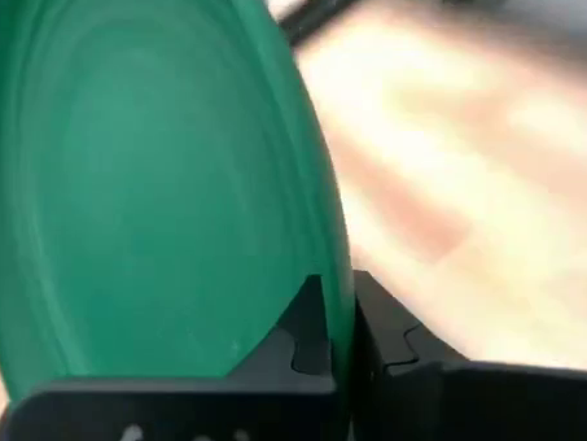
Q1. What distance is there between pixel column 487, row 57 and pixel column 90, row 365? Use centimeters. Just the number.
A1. 44.2

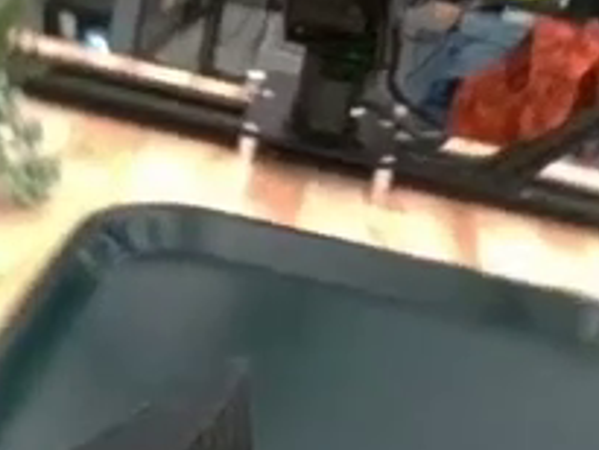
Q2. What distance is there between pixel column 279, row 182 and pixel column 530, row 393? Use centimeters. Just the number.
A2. 27.9

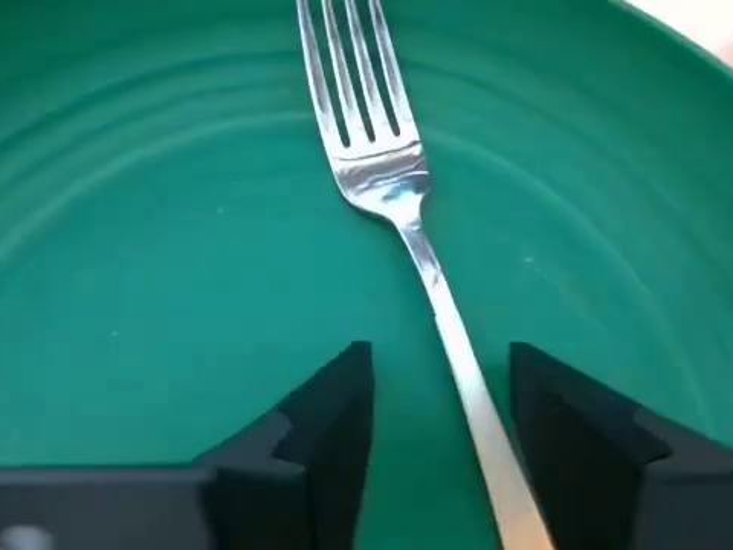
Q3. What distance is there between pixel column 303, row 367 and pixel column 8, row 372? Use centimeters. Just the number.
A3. 6.4

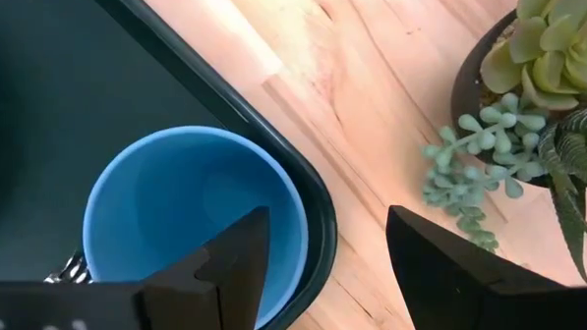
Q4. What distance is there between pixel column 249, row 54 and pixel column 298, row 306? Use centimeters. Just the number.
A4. 16.5

